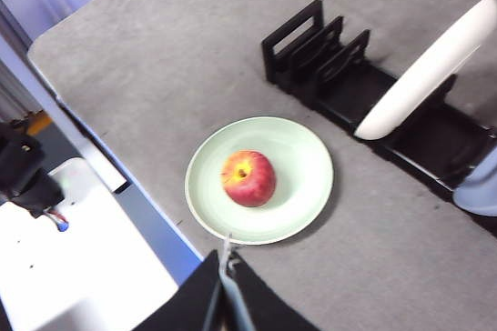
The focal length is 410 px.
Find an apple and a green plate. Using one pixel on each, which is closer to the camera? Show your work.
Apple: at (248, 177), depth ≈ 50.7 cm
Green plate: at (299, 157), depth ≈ 57.6 cm
Compare the depths: 50.7 < 57.6
Answer: apple
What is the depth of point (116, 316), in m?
0.521
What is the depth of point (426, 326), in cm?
44.6
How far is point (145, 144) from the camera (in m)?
0.650
